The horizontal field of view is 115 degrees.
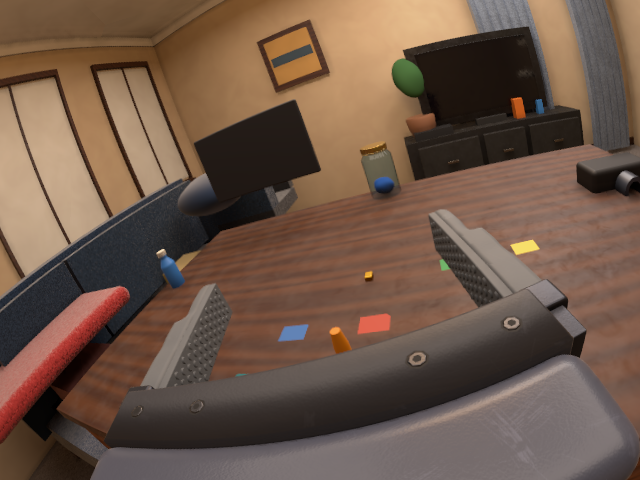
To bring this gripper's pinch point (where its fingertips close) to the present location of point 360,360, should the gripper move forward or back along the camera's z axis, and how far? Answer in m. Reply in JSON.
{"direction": "back", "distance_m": 0.093}

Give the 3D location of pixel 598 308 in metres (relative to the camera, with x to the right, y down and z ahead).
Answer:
(0.348, 0.086, 0.284)

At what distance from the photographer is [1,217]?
1.36 meters

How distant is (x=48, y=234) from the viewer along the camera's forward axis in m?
1.73

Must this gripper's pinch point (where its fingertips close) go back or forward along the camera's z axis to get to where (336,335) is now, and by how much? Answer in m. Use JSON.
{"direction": "forward", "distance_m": 0.127}

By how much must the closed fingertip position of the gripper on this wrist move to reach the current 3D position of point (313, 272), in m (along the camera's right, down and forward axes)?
(-0.015, 0.052, 0.487)

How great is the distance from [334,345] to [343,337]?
0.47 inches

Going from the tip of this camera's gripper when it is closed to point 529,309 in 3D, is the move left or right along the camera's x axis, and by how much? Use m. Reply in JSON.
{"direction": "right", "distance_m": 0.042}

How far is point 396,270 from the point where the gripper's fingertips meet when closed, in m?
0.41

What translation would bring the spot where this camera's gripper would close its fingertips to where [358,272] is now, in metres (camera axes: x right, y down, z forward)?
(0.069, 0.047, 0.427)

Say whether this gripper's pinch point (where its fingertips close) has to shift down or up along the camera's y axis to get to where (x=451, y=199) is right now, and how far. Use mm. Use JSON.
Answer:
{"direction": "up", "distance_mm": 112}

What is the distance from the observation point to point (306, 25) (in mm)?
2631

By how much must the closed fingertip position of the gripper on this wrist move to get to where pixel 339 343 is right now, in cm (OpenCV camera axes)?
(1.6, 8.3, 13.0)

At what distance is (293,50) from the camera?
9.079 feet

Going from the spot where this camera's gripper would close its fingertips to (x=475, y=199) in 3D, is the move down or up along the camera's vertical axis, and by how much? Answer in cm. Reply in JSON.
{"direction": "up", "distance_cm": 10.8}

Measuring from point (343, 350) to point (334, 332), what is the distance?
2.1 cm

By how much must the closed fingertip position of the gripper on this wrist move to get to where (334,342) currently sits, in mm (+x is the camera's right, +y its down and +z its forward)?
(12, 82, 131)

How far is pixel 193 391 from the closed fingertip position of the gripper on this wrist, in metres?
0.10

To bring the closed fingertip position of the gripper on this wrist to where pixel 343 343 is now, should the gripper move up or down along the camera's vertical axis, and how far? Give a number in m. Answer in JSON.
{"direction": "down", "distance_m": 0.083}
